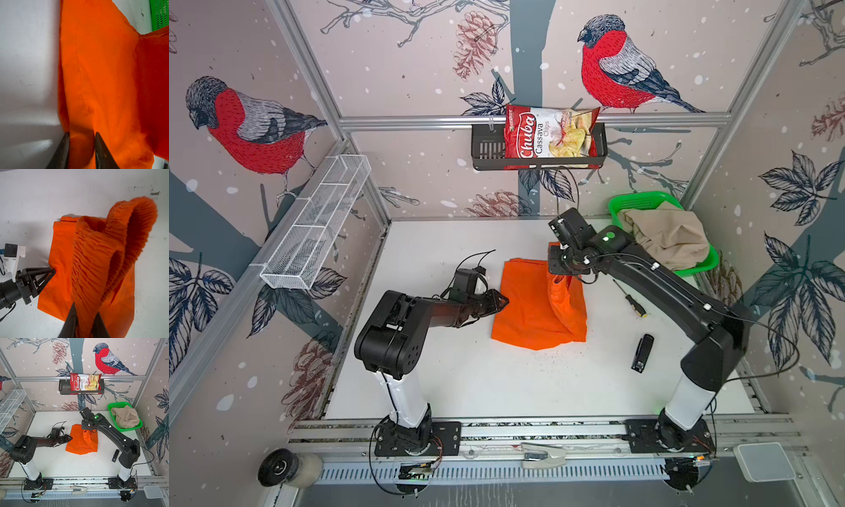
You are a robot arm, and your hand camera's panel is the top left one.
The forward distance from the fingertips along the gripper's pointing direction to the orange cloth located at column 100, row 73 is 2.0in.
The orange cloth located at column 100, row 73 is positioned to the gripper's right.
